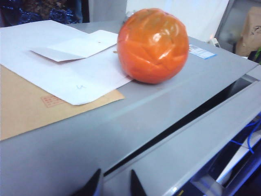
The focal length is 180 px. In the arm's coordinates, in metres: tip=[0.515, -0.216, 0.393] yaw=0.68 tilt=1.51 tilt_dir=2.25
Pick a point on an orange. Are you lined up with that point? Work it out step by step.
Orange: pixel (153, 45)
Spot straight below the gripper: (114, 192)
Offset right in the picture ≈ 0.022 m
Offset up in the picture ≈ 0.105 m
Picture right, in the arm's axes = (cos(yaw), sin(yaw)) = (cos(0.68), sin(0.68)) = (0.778, 0.629)
Picture up, in the arm's axes = (-sin(yaw), cos(yaw)) = (-0.629, 0.778)
Move = offset right × picture right + offset up × picture up = 0.022 × (0.778, 0.629) + 0.105 × (-0.629, 0.778) = (-0.049, 0.096) m
Target = tip + move = (0.515, -0.216) + (-0.049, 0.096) = (0.466, -0.120) m
Distance to move = √((-0.049)² + 0.096²) = 0.108 m
Lined up (within 0.02 m)? 0.108 ≥ 0.02, so no
